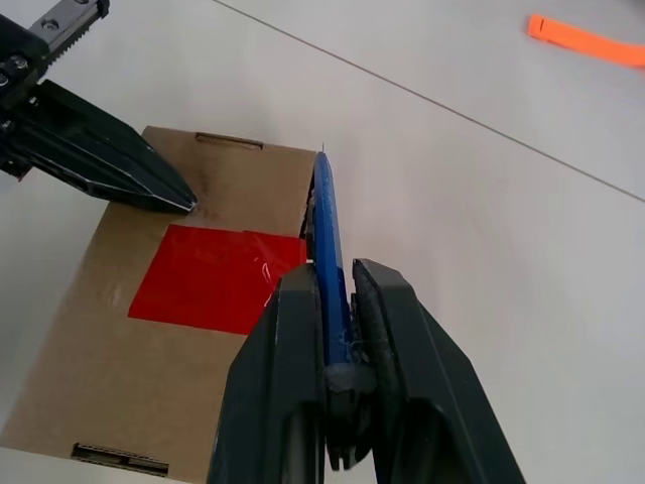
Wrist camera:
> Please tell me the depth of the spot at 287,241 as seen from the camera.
Roughly 15.9cm
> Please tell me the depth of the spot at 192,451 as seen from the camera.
Roughly 11.6cm
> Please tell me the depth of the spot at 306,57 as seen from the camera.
Roughly 31.1cm
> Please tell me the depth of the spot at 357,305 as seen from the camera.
Roughly 8.4cm
